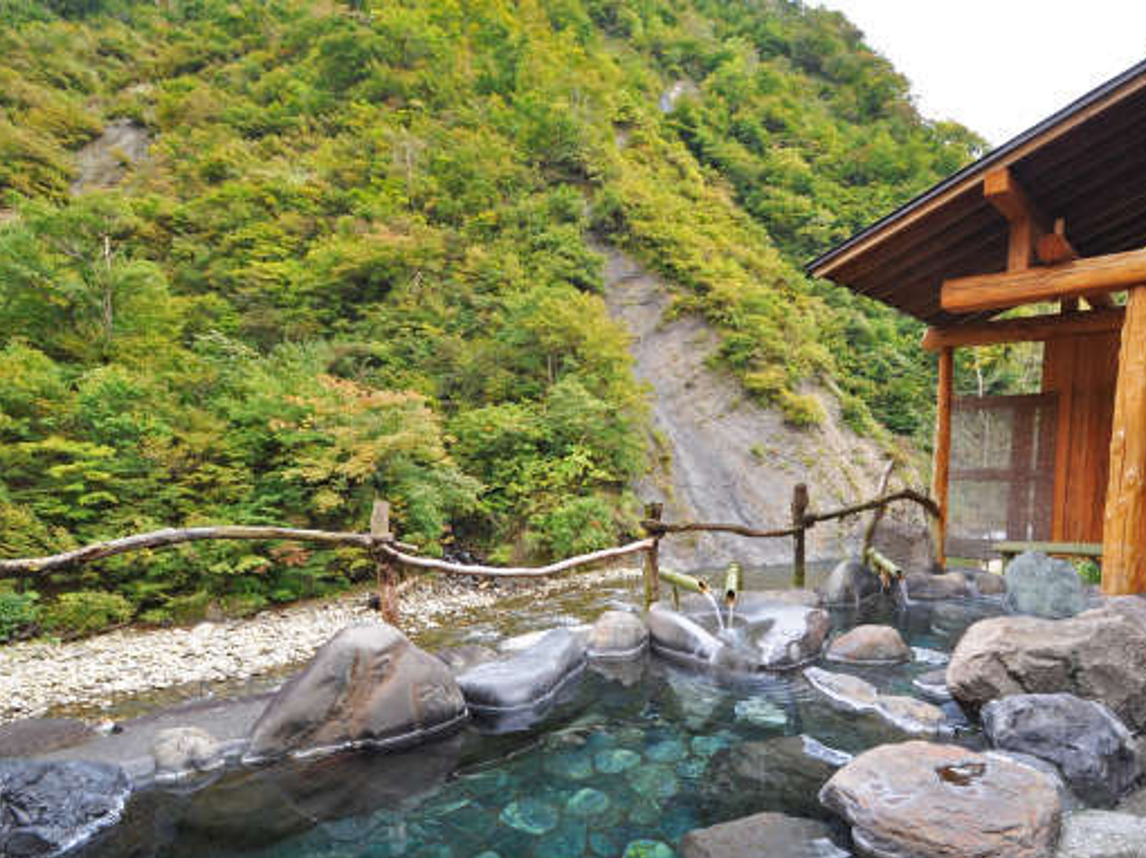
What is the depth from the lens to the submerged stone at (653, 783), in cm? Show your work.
Edges: (627, 779), (678, 779)
Actual size across the line of sight ≈ 30.8 cm
Size in pixels = 678 - 627 = 51 px
Focal length ≈ 540 px
Distance = focal length * actual size / size in pixels = 540 * 30.8 / 51 = 326.1 cm
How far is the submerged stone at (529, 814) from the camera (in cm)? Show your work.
Edges: (504, 806), (556, 826)
Actual size across the line of sight ≈ 30.3 cm
Size in pixels = sqrt((556 - 504)^2 + (826 - 806)^2) = 56 px
Distance = focal length * actual size / size in pixels = 540 * 30.3 / 56 = 292.2 cm
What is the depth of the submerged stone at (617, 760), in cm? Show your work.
Edges: (595, 760), (640, 760)
Actual size across the line of sight ≈ 29.2 cm
Size in pixels = 640 - 595 = 45 px
Distance = focal length * actual size / size in pixels = 540 * 29.2 / 45 = 350.4 cm
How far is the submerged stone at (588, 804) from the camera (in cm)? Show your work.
Edges: (567, 803), (609, 803)
Actual size across the line of sight ≈ 23.8 cm
Size in pixels = 609 - 567 = 42 px
Distance = focal length * actual size / size in pixels = 540 * 23.8 / 42 = 306.0 cm
